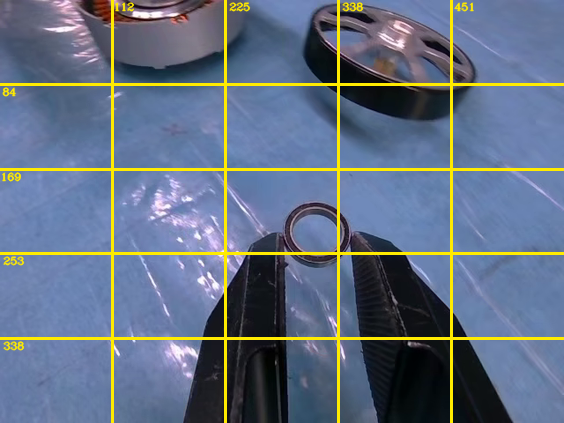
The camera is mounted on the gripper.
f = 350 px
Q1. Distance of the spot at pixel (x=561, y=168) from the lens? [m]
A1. 0.164

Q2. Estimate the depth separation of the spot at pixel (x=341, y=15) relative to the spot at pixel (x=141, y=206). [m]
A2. 0.025

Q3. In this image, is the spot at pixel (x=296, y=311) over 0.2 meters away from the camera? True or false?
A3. false

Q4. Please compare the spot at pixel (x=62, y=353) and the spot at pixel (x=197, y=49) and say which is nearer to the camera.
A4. spot at pixel (x=62, y=353)

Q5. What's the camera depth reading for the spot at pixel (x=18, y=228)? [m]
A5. 0.154

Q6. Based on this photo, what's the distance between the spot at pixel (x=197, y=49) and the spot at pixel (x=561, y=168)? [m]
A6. 0.195

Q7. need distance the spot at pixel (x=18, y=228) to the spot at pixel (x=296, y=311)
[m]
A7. 0.129

